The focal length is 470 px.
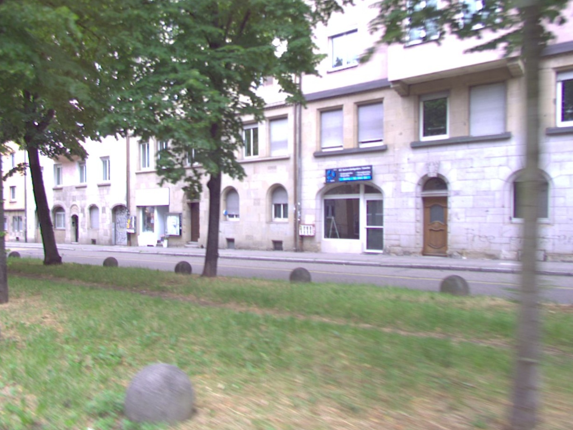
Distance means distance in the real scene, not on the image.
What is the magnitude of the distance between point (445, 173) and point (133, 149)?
19.4 metres

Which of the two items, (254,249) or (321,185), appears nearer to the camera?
(321,185)

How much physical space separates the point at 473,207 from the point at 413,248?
2618 mm

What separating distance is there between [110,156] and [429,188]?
2098cm

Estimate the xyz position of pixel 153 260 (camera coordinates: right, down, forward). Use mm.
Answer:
(-5877, 1965, 20226)

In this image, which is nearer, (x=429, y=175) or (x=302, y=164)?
(x=429, y=175)

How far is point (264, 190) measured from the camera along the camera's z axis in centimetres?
2283

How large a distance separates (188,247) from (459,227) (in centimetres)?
1456

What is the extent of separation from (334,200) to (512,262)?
29.5 ft

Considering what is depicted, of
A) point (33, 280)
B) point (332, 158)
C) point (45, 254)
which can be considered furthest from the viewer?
point (332, 158)

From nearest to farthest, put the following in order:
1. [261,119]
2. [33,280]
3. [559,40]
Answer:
[559,40], [261,119], [33,280]

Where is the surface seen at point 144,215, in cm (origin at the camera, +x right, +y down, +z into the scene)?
(-915, 7, 2959)

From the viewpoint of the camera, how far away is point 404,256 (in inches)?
741

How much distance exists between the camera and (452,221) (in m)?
17.8

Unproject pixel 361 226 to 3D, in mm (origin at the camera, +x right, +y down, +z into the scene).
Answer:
(3643, 571, 23504)

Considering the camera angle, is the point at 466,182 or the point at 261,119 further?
the point at 466,182

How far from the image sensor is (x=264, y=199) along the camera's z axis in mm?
22836

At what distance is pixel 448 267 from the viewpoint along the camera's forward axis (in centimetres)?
1530

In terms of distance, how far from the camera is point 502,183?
55.2ft

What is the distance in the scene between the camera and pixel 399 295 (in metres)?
7.73

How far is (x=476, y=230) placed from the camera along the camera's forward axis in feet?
56.7

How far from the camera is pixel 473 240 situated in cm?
1737

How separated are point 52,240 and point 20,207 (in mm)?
29506
